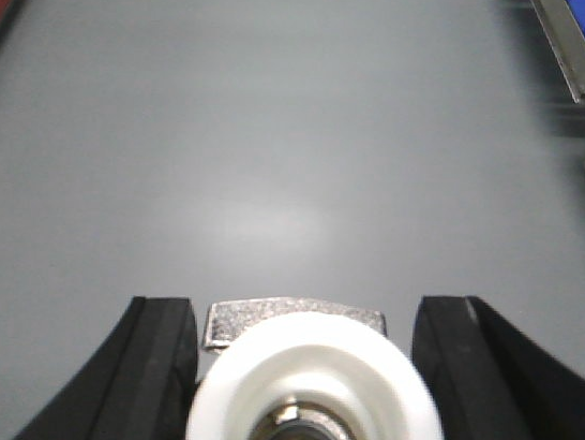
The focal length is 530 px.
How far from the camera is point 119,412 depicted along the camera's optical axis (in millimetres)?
87

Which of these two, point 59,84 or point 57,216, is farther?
point 59,84

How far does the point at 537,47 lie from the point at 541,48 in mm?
19

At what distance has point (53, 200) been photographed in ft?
4.559

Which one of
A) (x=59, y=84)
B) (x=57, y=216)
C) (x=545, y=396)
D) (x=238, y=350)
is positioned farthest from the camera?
(x=59, y=84)

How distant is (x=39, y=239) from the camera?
1.314 m

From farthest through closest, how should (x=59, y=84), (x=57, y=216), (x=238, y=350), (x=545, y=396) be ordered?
(x=59, y=84), (x=57, y=216), (x=238, y=350), (x=545, y=396)

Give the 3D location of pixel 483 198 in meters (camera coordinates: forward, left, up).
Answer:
(1.474, -0.534, 0.062)

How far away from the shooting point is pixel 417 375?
0.331 ft

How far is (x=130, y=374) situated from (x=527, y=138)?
171.9 cm

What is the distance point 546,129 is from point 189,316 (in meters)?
1.762

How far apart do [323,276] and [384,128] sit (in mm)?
550

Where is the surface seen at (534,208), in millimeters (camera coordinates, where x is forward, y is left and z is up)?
(1464, -670, 32)

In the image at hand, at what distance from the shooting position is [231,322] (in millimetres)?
144

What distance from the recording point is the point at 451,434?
0.091m

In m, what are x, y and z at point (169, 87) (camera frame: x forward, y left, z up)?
(1.634, 0.379, 0.411)

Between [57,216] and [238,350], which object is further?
[57,216]

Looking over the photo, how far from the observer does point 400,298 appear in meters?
1.287

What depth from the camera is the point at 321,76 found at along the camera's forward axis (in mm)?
1706

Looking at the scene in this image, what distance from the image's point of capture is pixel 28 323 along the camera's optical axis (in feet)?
3.927

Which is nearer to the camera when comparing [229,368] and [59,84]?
[229,368]

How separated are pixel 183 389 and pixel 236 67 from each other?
1.691m

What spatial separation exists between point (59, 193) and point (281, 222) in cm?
58.1
